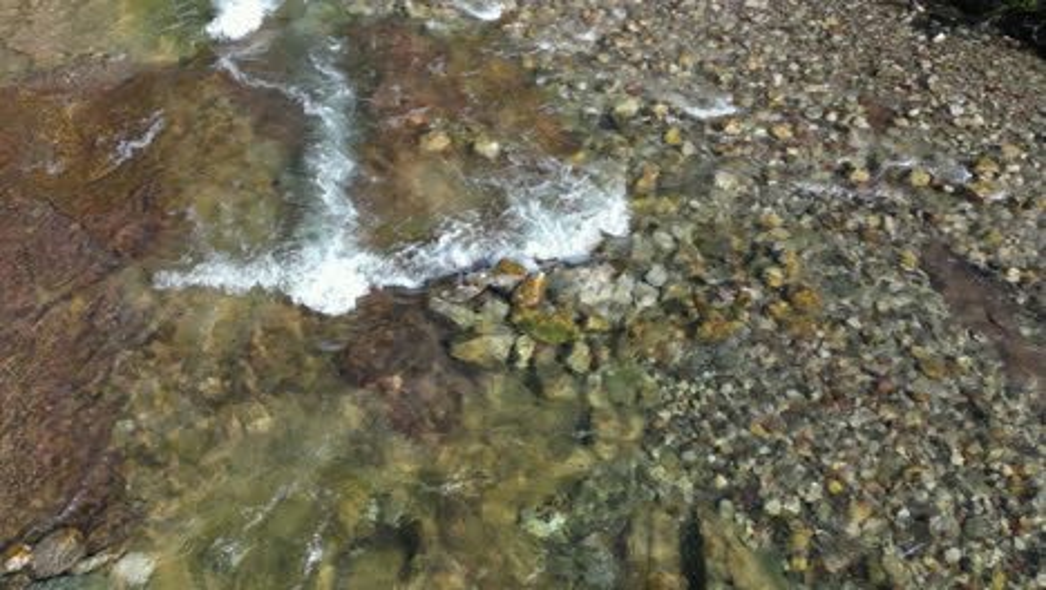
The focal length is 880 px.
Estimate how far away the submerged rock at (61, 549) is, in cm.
507.4
